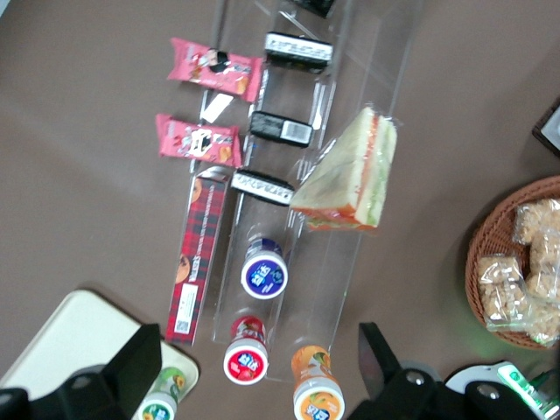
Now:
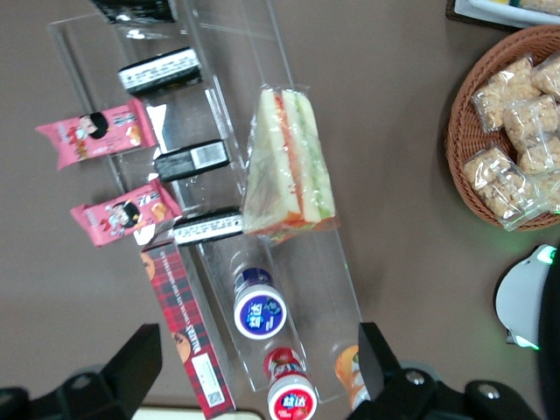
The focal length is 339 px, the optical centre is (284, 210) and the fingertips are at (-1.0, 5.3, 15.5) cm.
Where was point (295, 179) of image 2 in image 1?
[361, 184]
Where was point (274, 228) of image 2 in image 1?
[321, 213]
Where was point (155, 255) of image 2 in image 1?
[206, 185]
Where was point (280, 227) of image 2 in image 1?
[327, 214]
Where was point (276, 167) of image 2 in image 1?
[352, 167]
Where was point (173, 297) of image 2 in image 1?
[199, 227]
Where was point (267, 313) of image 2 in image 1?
[270, 279]
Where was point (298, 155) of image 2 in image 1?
[371, 168]
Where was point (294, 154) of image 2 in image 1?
[369, 166]
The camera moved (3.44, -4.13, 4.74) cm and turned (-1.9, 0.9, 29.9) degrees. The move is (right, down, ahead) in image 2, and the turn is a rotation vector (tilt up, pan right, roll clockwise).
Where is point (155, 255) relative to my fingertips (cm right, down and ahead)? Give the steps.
Match in image 1: (206, 185)
Lens distortion: small
With the camera's turn undone = (206, 185) rotated by (1.9, -0.9, -29.9) degrees = (196, 218)
Disparity in x = 196 − 155 = 41 px
Pixels from centre = 196 − 284 = -88 px
Depth = (focal length × move right − pixels from centre × move ahead) ÷ disparity = (339 × 3.44 − (-88) × 4.74) ÷ 41 = (1166.16 − (-417.12)) ÷ 41 = 1583.28 ÷ 41 = 38.6 cm
Right of the camera = (x − centre x) × depth ÷ focal length = (155 − 284) × 38.6 ÷ 339 = -14.7 cm
Down from the camera = (y − centre y) × depth ÷ focal length = (255 − 210) × 38.6 ÷ 339 = 5.1 cm
Offset = (right, down, depth) − fingertips = (-14.7, 5.1, 38.6) − (-1.0, 5.3, 15.5) = (-13.7, -0.2, 23.1) cm
Between the fingers? no
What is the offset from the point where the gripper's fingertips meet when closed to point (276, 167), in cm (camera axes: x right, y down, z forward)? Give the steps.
Match in image 1: (352, 167)
Lens distortion: small
With the camera's turn undone = (352, 167) rotated by (1.9, -0.9, -29.9) degrees = (314, 129)
Disparity in x = 314 − 276 = 38 px
Pixels from centre = 314 − 284 = 30 px
Depth = (focal length × move right − pixels from centre × move ahead) ÷ disparity = (339 × 3.44 − 30 × 4.74) ÷ 38 = (1166.16 − 142.2) ÷ 38 = 1023.96 ÷ 38 = 26.9 cm
Right of the camera = (x − centre x) × depth ÷ focal length = (276 − 284) × 26.9 ÷ 339 = -0.6 cm
Down from the camera = (y − centre y) × depth ÷ focal length = (167 − 210) × 26.9 ÷ 339 = -3.4 cm
Offset = (right, down, depth) − fingertips = (-0.6, -3.4, 26.9) − (-1.0, 5.3, 15.5) = (0.4, -8.7, 11.4) cm
Between the fingers? no
